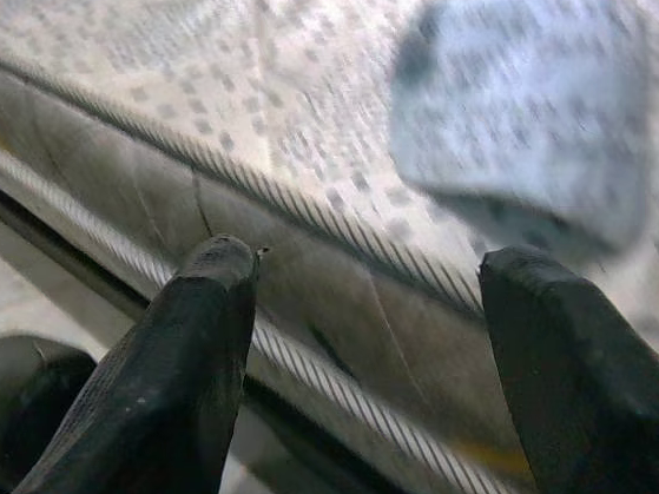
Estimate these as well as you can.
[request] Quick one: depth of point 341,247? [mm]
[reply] I'd estimate 170 mm.
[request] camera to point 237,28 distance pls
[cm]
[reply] Roughly 26.8 cm from the viewpoint.
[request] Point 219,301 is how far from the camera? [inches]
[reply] Point 219,301 sits about 2.8 in away.
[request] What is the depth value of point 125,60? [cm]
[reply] It's roughly 26.7 cm from the lens.
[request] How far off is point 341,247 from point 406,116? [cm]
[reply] Estimated: 5.2 cm.
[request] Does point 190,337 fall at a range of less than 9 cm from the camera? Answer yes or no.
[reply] Yes.
